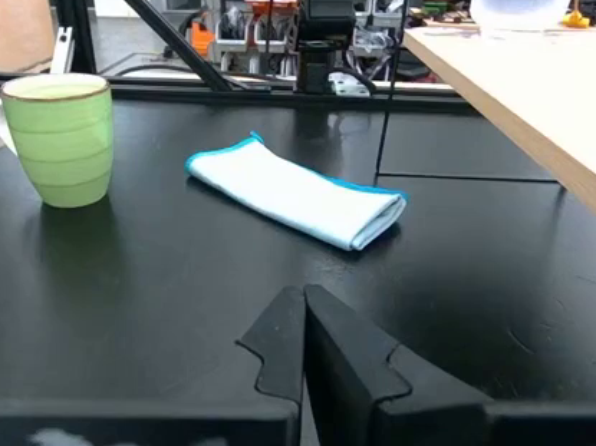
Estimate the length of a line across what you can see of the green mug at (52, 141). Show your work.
Real size: about 12.0 cm
Opposite edges: (50, 75), (55, 206)
Size in pixels = sqrt((55 - 50)^2 + (206 - 75)^2) = 131 px
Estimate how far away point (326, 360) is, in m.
0.077
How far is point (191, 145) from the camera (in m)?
0.594
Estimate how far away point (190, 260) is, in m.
0.373
